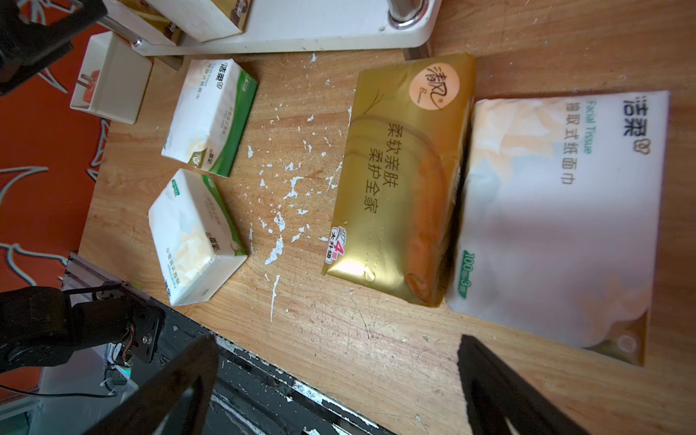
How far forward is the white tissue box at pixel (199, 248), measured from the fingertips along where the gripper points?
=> Around 163 millimeters forward.
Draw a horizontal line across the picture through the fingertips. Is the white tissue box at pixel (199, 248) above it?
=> Yes.
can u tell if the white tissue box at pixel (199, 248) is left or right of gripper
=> Left, I think.
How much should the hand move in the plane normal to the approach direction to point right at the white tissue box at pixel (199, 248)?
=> It's 160 millimeters left and 68 millimeters down.
